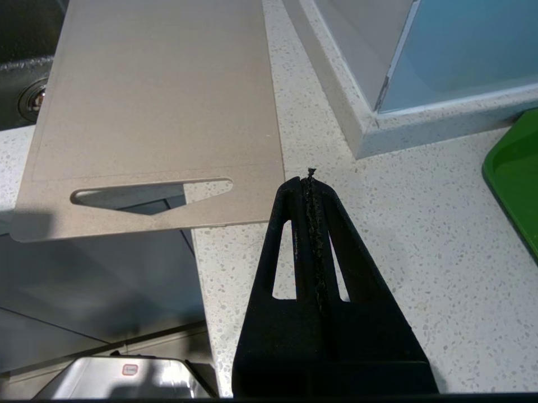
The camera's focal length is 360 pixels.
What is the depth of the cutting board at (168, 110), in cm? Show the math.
True size ≈ 24.8 cm
Edges: (37, 122), (274, 102)
Size in pixels = sqrt((274 - 37)^2 + (122 - 102)^2) = 238 px
Distance from the camera = focal length * true size / size in pixels = 360 * 24.8 / 238 = 37.5 cm
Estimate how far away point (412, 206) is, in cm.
33.1
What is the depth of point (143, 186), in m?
0.341
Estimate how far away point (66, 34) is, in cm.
43.2
